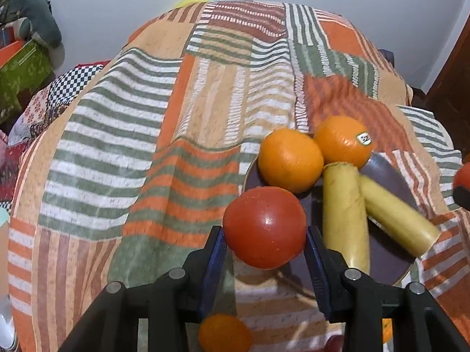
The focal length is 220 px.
If this shot were displayed mirrored, like a selfie preview, is the small orange at (342, 139) on the left or right of the red tomato at (264, 222)?
Left.

In a Ken Burns effect going from the small orange at (342, 139) to the red tomato at (264, 222), does the view drift left or right?
Left.

Relative to the dark round plate at (390, 262), is steering to the right a move toward or away from it?
Toward.

